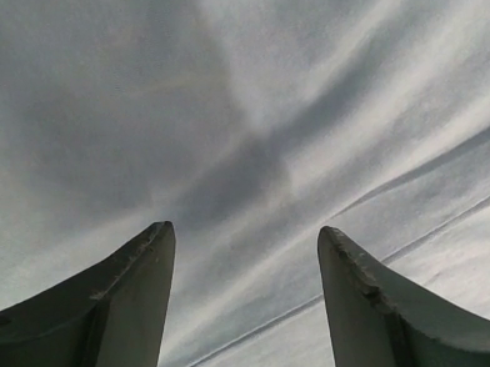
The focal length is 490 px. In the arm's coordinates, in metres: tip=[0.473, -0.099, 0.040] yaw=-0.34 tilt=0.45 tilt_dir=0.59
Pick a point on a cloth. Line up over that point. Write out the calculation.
Cloth: pixel (248, 56)
Going straight down, the gripper lands at: (226, 194)
Offset right in the picture ~ 0.007 m
Offset up in the picture ~ 0.048 m
Picture right, in the arm's axes = (cos(yaw), sin(yaw)) = (cos(-0.34), sin(-0.34)) = (0.943, -0.333)
Picture up, in the arm's axes = (-sin(yaw), cos(yaw)) = (0.333, 0.943)
Move = offset right * picture right + offset up * picture up = 0.007 * (0.943, -0.333) + 0.048 * (0.333, 0.943) = (0.023, 0.043) m
Goal = tip + move = (0.473, -0.099) + (0.023, 0.043) = (0.496, -0.056) m
Length of the move = sqrt(0.023**2 + 0.043**2) = 0.049 m
Lined up before moving (within 0.02 m)? 0.049 >= 0.02, so no
